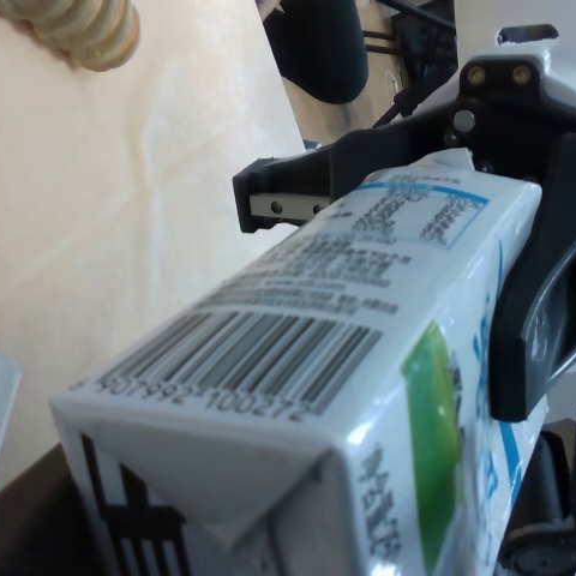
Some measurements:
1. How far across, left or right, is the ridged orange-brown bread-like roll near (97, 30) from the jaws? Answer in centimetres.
Left 12.6 centimeters
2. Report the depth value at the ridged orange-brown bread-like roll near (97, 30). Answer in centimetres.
~39.3 centimeters
